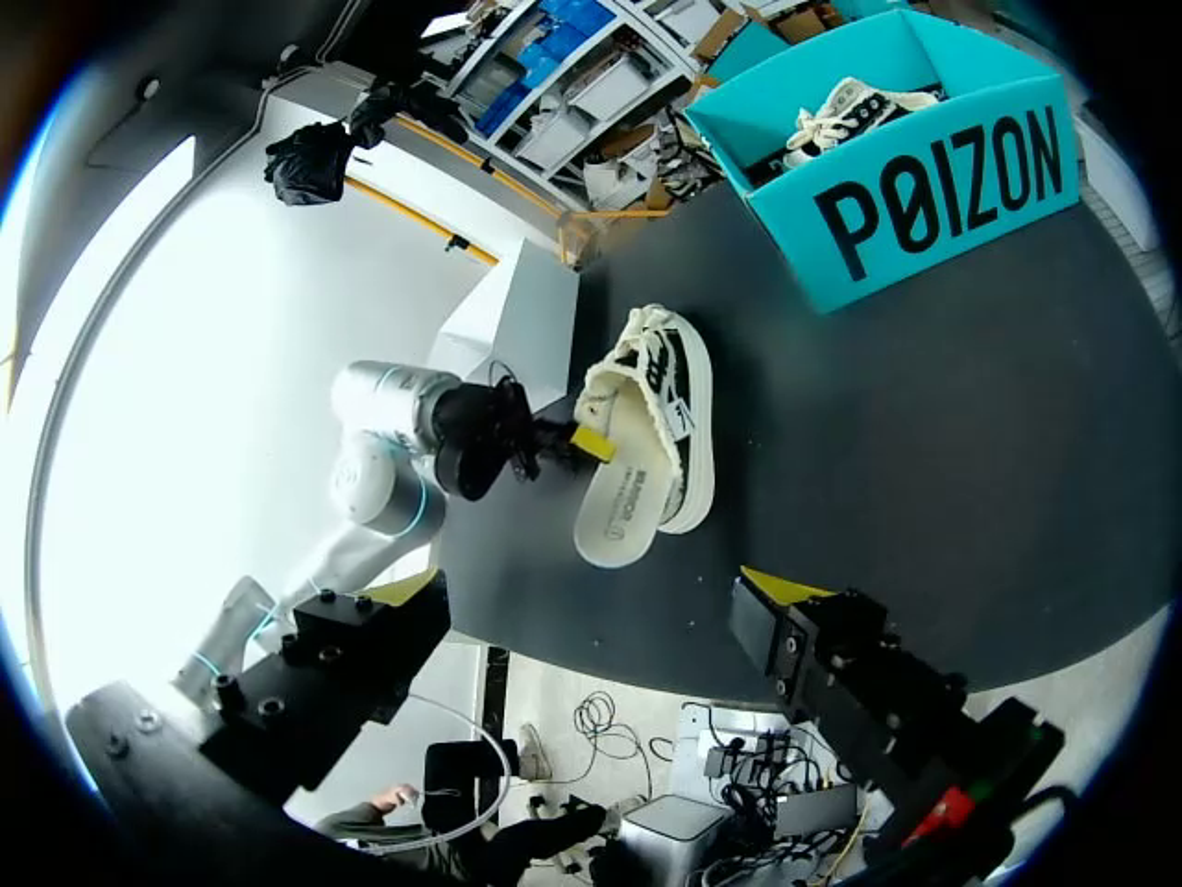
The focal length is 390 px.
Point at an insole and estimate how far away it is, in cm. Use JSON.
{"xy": [630, 488], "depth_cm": 33.2}
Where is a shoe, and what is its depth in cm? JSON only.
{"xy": [536, 767], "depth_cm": 120.2}
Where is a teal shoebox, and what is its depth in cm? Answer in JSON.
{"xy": [846, 241], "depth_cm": 23.5}
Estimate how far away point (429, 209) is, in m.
1.93
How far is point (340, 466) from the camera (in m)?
0.38
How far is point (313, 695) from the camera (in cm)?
4.6
